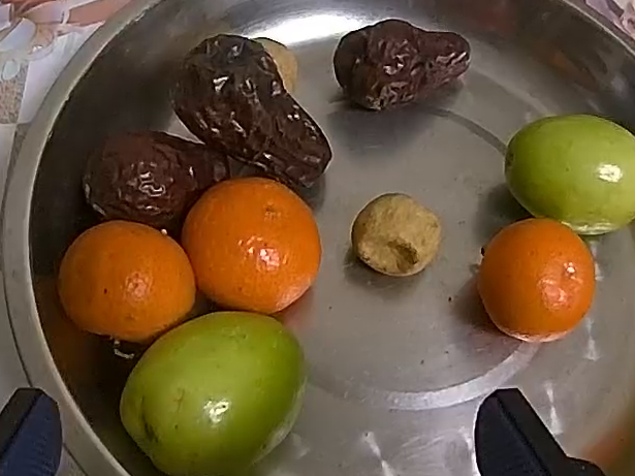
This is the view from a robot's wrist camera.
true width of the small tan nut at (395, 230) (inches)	1.0
